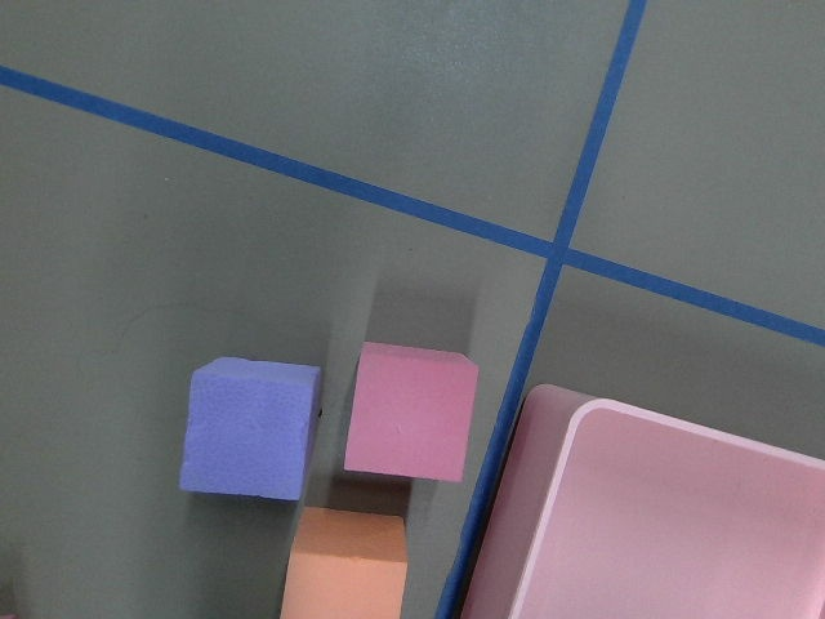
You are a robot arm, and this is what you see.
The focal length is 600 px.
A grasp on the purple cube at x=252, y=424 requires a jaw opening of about 0.058 metres.
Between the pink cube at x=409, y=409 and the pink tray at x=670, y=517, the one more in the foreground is the pink cube.
